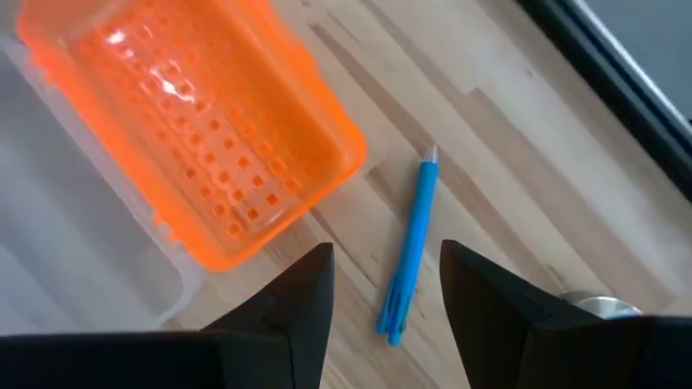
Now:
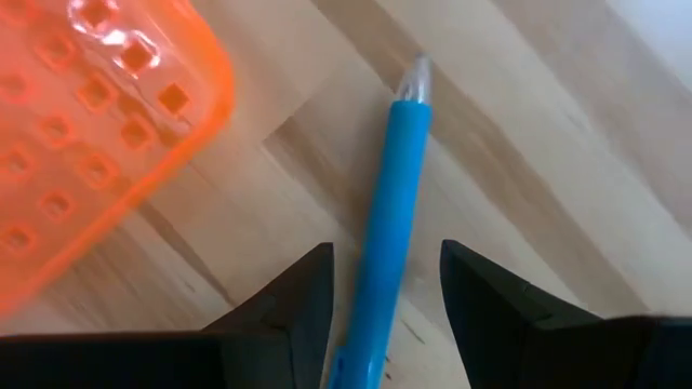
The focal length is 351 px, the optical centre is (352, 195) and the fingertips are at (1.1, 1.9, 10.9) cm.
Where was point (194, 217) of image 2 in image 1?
[336, 217]
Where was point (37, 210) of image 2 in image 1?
[264, 203]
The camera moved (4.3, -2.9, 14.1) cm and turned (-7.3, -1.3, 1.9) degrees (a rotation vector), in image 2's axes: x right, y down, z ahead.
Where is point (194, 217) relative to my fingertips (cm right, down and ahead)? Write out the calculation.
Same point in image 1: (336, 217)
Lens distortion: small
Without the rotation = (336, 217) rotated by (7.3, 1.3, -1.9) degrees = (344, 173)
Parallax in x = 344 - 194 = 150 px
Pixels from centre = 344 - 352 = -8 px
Depth = (focal length × move right - pixels from centre × move ahead) / parallax = (351 × 4.3 - (-8) × 14.1) / 150 = (1509.3 - (-112.8)) / 150 = 1622.1 / 150 = 10.8 cm
Right of the camera = (x - centre x) × depth / focal length = (194 - 352) × 10.8 / 351 = -4.9 cm
Down from the camera = (y - centre y) × depth / focal length = (217 - 195) × 10.8 / 351 = 0.7 cm
Offset = (right, down, depth) - fingertips = (-4.9, 0.7, 10.8) - (1.1, 1.9, 10.9) = (-6.0, -1.2, -0.1) cm
Between the fingers? no
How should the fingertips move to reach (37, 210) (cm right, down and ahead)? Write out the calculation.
Same point in image 1: (264, 203)
Lens distortion: small
Without the rotation = (264, 203) rotated by (7.3, 1.3, -1.9) degrees = (272, 161)
Parallax in x = 272 - 37 = 235 px
Pixels from centre = 272 - 352 = -80 px
Depth = (focal length × move right - pixels from centre × move ahead) / parallax = (351 × 4.3 - (-80) × 14.1) / 235 = (1509.3 - (-1128)) / 235 = 2637.3 / 235 = 11.2 cm
Right of the camera ≈ -10.2 cm
Down from the camera ≈ 0.5 cm
Offset = (right, down, depth) - fingertips = (-10.2, 0.5, 11.2) - (1.1, 1.9, 10.9) = (-11.3, -1.4, 0.3) cm
Between the fingers? no
